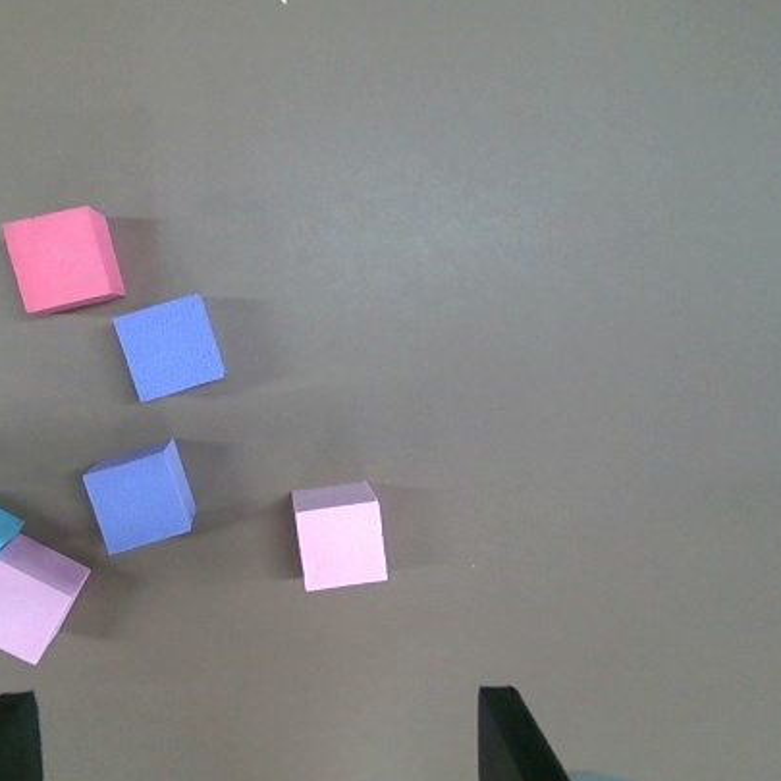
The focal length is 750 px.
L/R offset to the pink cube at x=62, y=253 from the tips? left 150 millimetres
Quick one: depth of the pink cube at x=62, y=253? approximately 496 millimetres
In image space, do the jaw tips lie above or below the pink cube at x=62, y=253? below
